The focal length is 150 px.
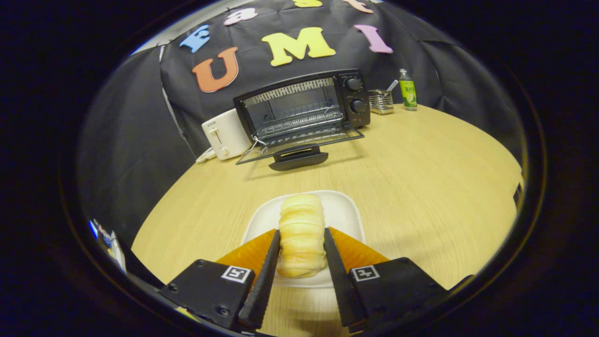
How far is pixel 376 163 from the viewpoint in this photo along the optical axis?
0.780ft

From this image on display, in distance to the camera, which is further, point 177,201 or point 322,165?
point 177,201

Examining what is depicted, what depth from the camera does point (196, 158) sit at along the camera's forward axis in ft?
2.719

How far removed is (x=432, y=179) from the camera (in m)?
0.166

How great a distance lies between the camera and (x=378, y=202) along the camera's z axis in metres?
0.168

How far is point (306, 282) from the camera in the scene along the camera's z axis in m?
0.103

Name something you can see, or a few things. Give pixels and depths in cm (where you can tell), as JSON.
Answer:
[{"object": "white pop-up toaster", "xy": [224, 133], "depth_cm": 38.5}, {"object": "black toaster oven", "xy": [303, 105]}, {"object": "white square plate", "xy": [344, 213], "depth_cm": 16.9}, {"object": "small wire holder", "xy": [382, 100]}, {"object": "green bottle", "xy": [408, 89], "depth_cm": 37.7}]

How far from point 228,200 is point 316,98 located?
1.534 feet

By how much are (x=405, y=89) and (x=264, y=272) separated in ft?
2.194

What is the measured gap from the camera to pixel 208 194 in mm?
290

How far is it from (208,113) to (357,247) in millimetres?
934

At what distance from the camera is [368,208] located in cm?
16.6

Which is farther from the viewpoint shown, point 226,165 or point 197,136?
point 197,136

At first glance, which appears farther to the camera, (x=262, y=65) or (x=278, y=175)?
(x=262, y=65)

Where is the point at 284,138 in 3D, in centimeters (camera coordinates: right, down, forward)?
(-4.9, -11.1, 39.4)

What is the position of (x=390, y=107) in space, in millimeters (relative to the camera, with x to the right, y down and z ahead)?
(312, -276, 432)

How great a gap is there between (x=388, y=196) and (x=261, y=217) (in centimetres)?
16.7

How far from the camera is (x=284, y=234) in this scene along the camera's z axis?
0.134m
